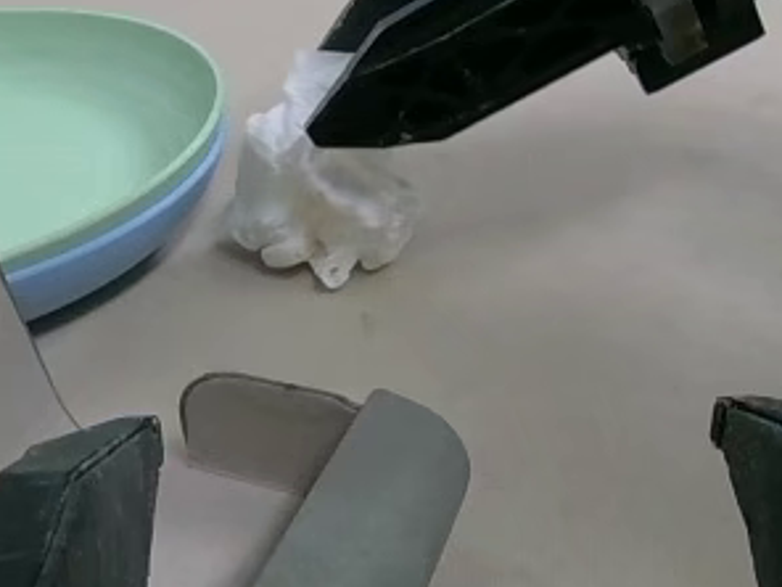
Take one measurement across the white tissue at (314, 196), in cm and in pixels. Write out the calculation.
Physical size: about 4.8 cm
Endpoints: (272, 106), (350, 271)
Apparent size = sqrt((350 - 272)^2 + (271 - 106)^2) = 183 px
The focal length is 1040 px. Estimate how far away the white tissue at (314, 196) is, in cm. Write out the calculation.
Depth = focal length * physical size / apparent size = 1040 * 4.8 / 183 = 27.3 cm
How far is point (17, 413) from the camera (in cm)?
20.6
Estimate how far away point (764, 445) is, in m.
0.095
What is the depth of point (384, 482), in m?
0.168
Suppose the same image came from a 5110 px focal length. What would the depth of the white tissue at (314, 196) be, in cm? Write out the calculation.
Depth = focal length * physical size / apparent size = 5110 * 4.8 / 183 = 134.0 cm
